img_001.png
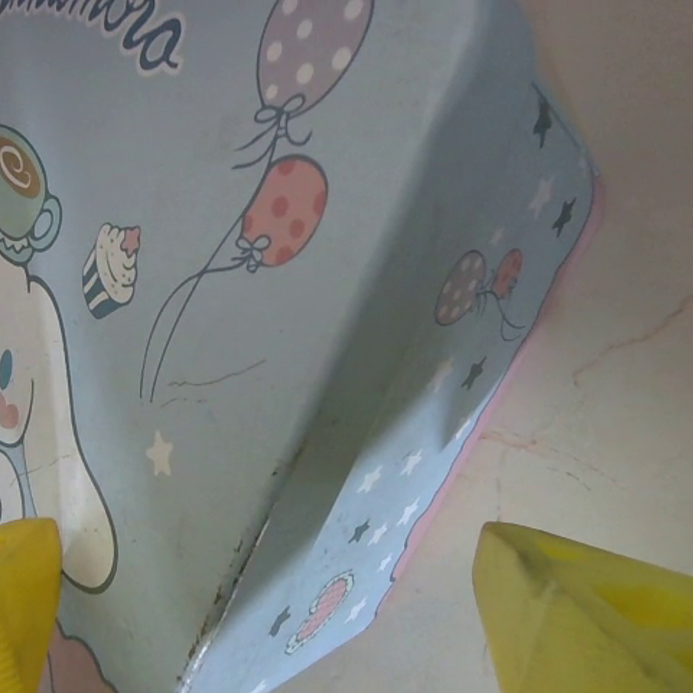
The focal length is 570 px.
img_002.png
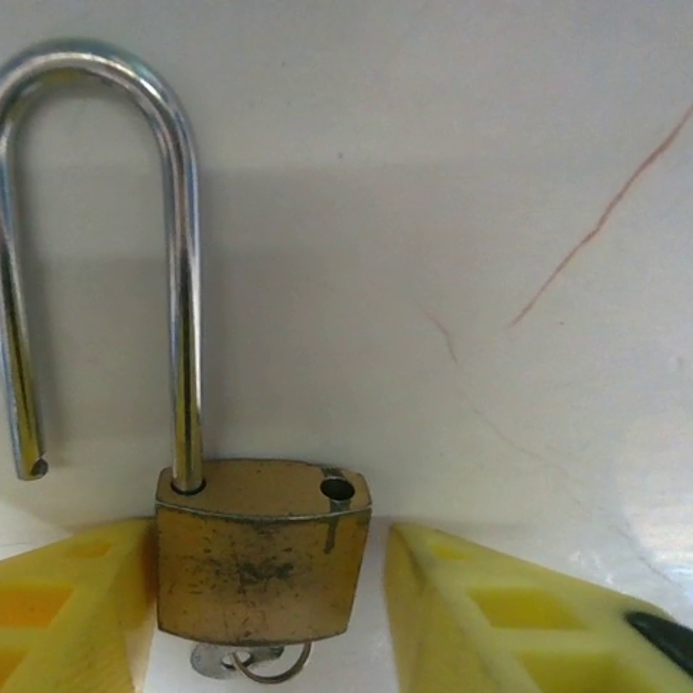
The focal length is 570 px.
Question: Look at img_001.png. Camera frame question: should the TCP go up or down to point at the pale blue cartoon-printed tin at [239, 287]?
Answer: Move up in the image.

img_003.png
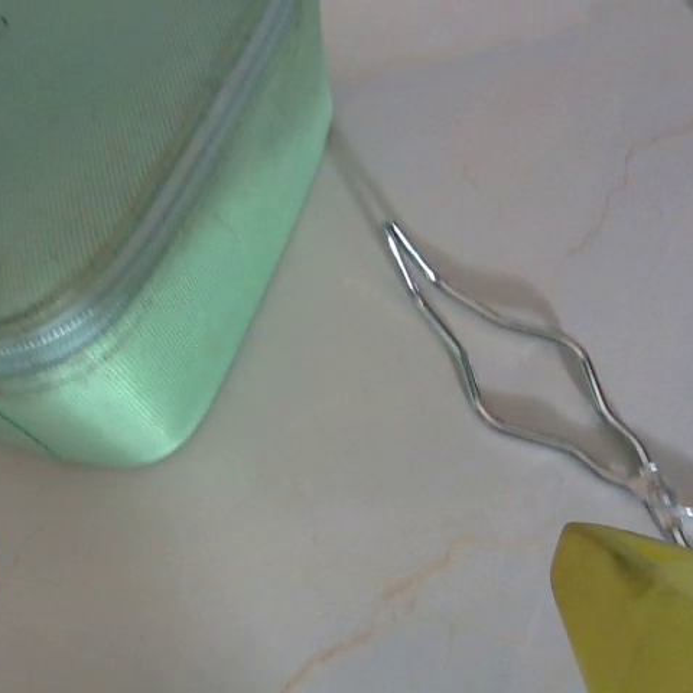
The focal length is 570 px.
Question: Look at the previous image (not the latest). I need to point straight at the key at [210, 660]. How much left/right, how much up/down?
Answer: It needs 11 mm to the left and 24 mm down.

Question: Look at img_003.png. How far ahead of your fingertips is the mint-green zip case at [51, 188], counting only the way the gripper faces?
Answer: Something like 95 mm.

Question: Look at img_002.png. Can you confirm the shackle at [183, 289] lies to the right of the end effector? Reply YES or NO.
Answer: NO

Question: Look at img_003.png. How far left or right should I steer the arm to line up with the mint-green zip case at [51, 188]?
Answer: About 63 mm to the left.

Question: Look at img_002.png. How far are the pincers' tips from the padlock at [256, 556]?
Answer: My estimate: 13 mm.

